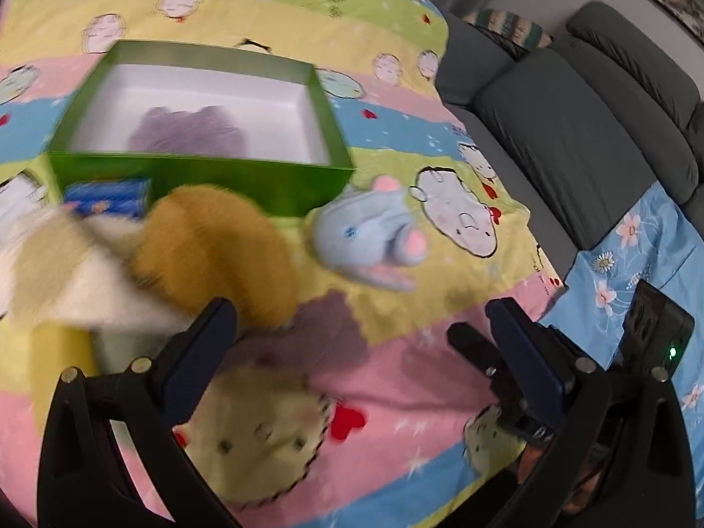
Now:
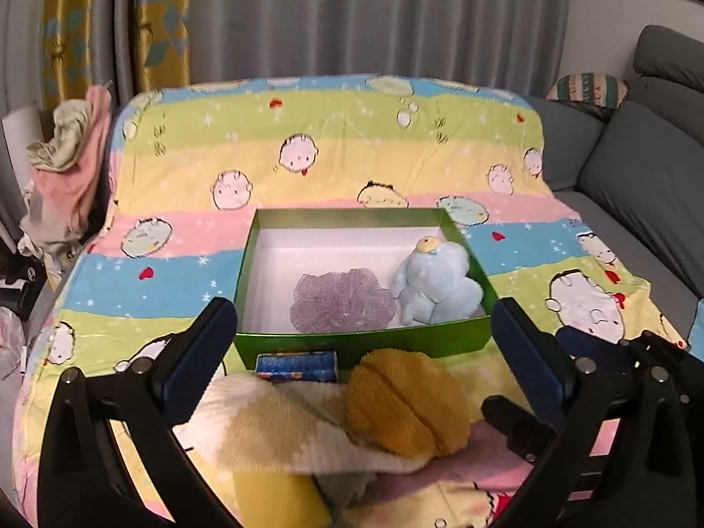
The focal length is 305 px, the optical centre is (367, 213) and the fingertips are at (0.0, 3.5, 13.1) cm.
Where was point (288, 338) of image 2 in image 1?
[102, 159]
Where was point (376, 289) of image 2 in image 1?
[224, 127]
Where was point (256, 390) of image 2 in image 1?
[49, 219]
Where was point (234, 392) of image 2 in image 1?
[34, 223]
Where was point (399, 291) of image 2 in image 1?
[248, 136]
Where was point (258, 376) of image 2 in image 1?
[63, 207]
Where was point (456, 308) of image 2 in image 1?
[301, 155]
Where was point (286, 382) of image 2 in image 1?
[89, 215]
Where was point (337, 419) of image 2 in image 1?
[121, 256]
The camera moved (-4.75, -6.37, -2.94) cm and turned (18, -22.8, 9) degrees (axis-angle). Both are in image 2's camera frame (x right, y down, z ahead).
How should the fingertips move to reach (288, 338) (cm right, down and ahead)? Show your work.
Match in image 1: (102, 159)
Lens distortion: too large to triangulate
Depth by eye ≈ 24.1 cm
Right of the camera ≈ -6.8 cm
Down from the camera ≈ 10.8 cm
From the fingertips = (right, down, depth) - fingertips = (-6.8, 10.8, 24.1) - (0.0, 3.5, 13.1) = (-6.8, 7.3, 11.0) cm
Is that point where the fingertips would close? no
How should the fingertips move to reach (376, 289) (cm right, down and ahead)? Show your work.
Match in image 1: (224, 127)
Lens distortion: too large to triangulate
Depth by eye ≈ 35.6 cm
Right of the camera = (x - centre x) × depth / focal length = (376 - 367) × 35.6 / 305 = 1.1 cm
Down from the camera = (y - centre y) × depth / focal length = (289 - 213) × 35.6 / 305 = 8.9 cm
From the fingertips = (right, down, depth) - fingertips = (1.1, 8.9, 35.6) - (0.0, 3.5, 13.1) = (1.1, 5.4, 22.5) cm
Is that point where the fingertips would close? no
